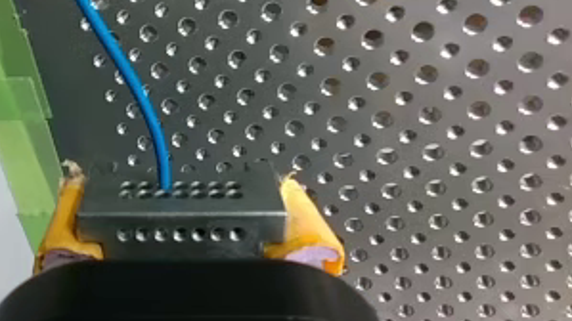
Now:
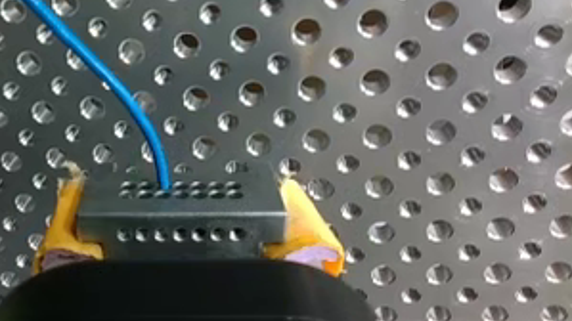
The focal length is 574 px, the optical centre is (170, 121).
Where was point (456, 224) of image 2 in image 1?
out of view
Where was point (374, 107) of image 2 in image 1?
out of view
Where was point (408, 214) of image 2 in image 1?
[556, 87]
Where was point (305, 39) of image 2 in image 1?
out of view
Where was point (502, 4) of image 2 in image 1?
out of view
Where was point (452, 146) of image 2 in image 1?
out of view
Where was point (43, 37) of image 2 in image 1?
out of view
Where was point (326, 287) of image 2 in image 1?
on the gripper
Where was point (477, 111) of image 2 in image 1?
out of view
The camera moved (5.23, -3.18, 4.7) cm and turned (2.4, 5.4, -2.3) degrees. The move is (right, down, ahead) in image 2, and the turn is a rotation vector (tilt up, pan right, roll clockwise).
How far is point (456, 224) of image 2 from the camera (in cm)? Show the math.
Match in image 1: out of view, so can't triangulate
Depth by eye ≈ 20.8 cm
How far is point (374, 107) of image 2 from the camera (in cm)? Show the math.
Match in image 1: out of view, so can't triangulate
Depth by eye ≈ 19.5 cm
